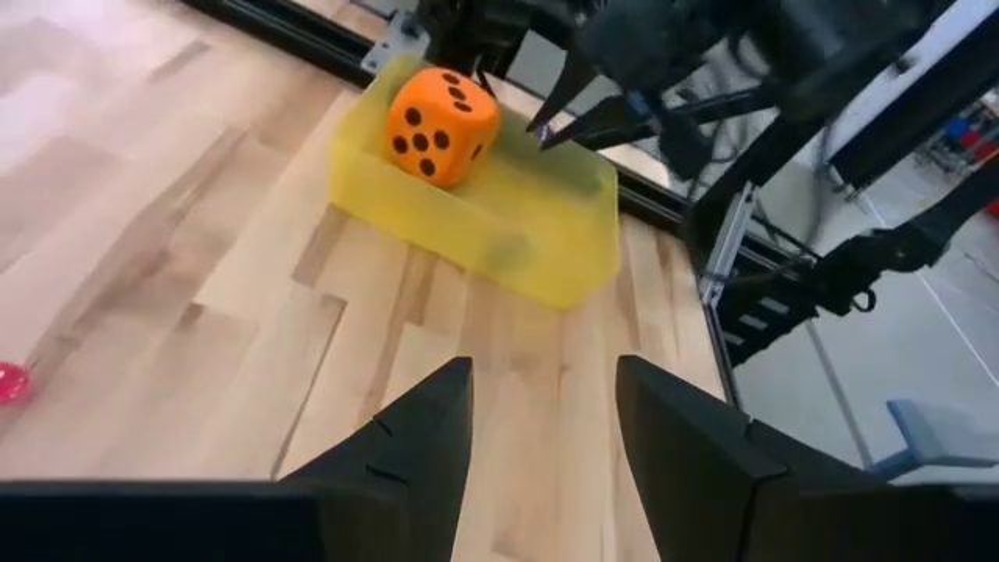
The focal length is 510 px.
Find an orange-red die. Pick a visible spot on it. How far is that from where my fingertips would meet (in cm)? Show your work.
Where the fingertips would meet: at (550, 374), depth ≈ 11.0 cm
Orange-red die: at (442, 127), depth ≈ 43.9 cm
Forward = object depth - fingertip depth = 43.9 - 11.0 = 32.9 cm
Right of the fingertips ≈ -6.4 cm
Down from the fingertips ≈ -15.7 cm
Total distance = √(forward² + right² + down²) = √(32.9² + (-6.4)² + (-15.7)²) = 37.0 cm
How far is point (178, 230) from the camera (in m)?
0.341
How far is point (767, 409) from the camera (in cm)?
187.4
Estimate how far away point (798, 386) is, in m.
2.058
